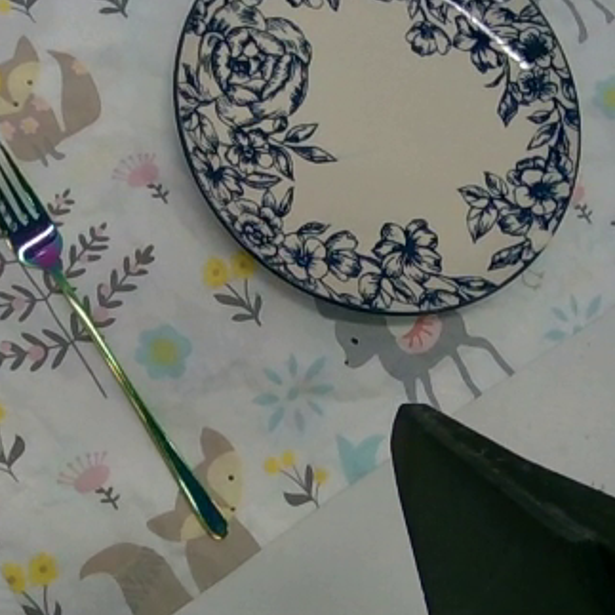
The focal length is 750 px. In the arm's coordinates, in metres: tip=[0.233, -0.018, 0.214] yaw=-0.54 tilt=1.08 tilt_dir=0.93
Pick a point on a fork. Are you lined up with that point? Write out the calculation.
Fork: at (96, 349)
Going straight down, the gripper lands at: (109, 448)
Error right in the picture ≈ -0.008 m
Error up in the picture ≈ 0.046 m
Picture right, in the arm's axes = (cos(yaw), sin(yaw)) = (cos(-0.54), sin(-0.54)) = (0.858, -0.514)
Picture up, in the arm's axes = (-sin(yaw), cos(yaw)) = (0.514, 0.858)
Move = error right × picture right + error up × picture up = -0.008 × (0.858, -0.514) + 0.046 × (0.514, 0.858) = (0.017, 0.044) m
New position = tip + move = (0.233, -0.018) + (0.017, 0.044) = (0.250, 0.026) m
Length of the move = √(0.017² + 0.044²) = 0.047 m
Lined up (within 0.02 m)? 0.047 ≥ 0.02, so no
